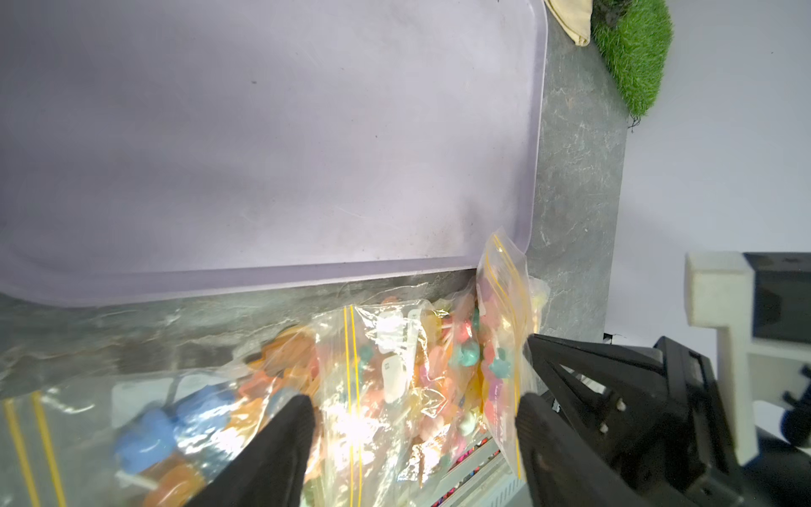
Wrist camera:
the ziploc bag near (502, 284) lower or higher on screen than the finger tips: higher
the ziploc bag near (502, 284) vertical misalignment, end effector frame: 4.0 centimetres down
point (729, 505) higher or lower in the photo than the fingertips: lower
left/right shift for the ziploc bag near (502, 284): 7.7 centimetres to the right
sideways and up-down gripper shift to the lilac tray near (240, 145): 8.5 centimetres to the left; 6.7 centimetres up
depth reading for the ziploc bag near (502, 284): 23.2 centimetres
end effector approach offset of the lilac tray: 9.0 centimetres
